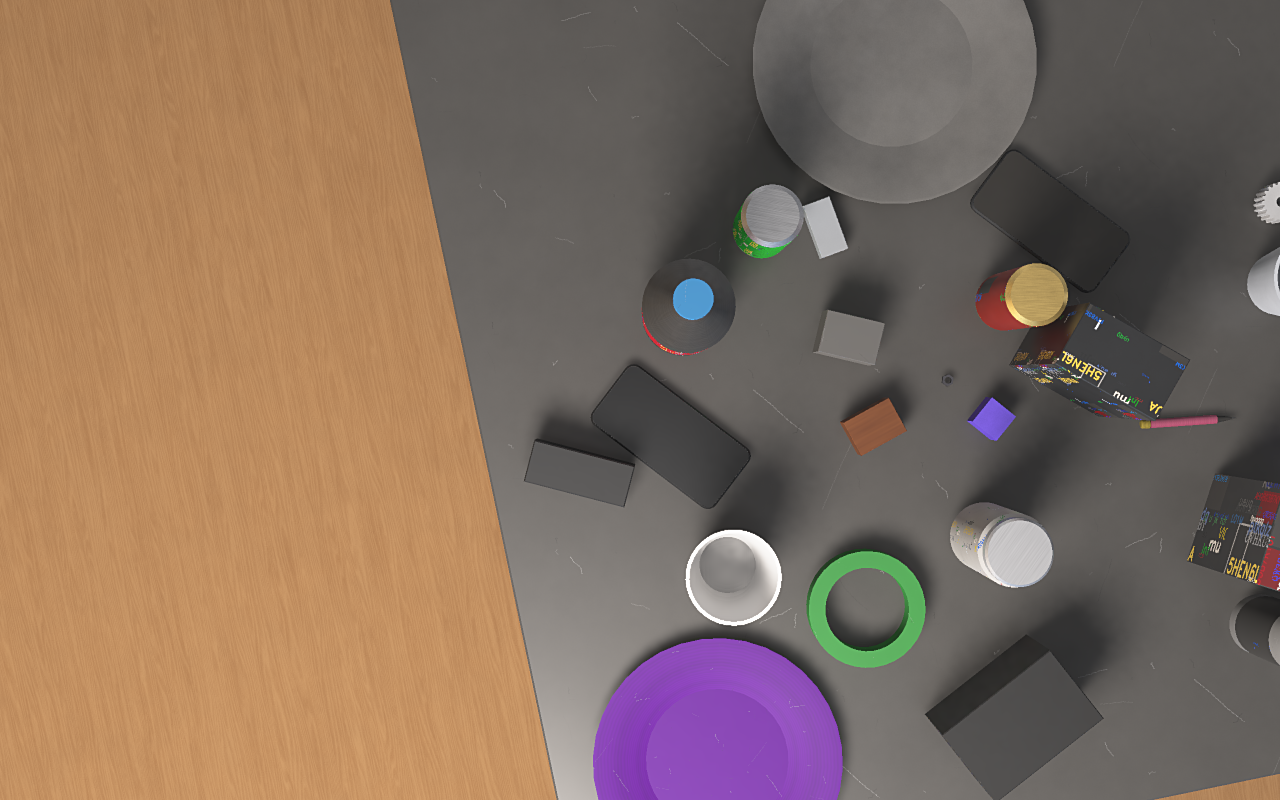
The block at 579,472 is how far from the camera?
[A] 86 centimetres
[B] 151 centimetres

B

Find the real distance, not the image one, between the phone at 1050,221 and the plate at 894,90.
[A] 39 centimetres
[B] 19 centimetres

B

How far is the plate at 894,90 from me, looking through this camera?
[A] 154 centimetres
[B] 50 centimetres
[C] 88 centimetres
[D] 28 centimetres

A

